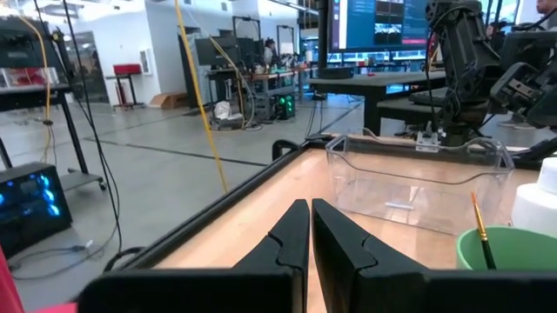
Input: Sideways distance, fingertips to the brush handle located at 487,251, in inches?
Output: 5.2 inches to the right or so.
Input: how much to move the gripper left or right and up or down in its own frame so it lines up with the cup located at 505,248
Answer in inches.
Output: Shift 6.1 inches to the right and 3.0 inches down.
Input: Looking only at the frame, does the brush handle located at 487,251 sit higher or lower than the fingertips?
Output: In the frame, the brush handle located at 487,251 appears lower than the fingertips.
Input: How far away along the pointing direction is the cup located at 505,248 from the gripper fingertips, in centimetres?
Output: Looks like 7.4 centimetres.
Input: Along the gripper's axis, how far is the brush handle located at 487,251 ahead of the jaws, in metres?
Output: Something like 0.063 metres.
